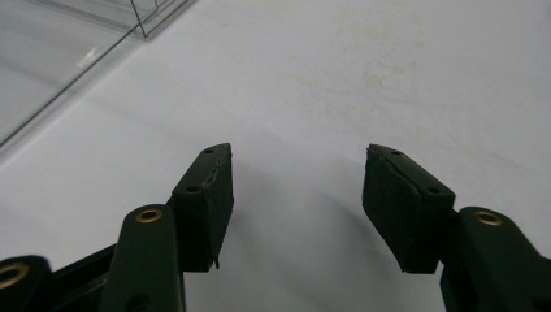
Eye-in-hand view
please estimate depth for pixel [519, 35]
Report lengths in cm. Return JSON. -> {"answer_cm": 18.9}
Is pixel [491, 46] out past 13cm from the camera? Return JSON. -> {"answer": true}
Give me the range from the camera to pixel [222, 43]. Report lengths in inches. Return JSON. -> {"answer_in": 7.0}
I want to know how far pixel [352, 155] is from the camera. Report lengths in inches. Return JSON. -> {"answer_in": 5.3}
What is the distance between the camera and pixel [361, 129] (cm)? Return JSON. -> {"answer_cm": 14.4}
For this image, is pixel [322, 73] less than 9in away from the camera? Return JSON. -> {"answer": true}
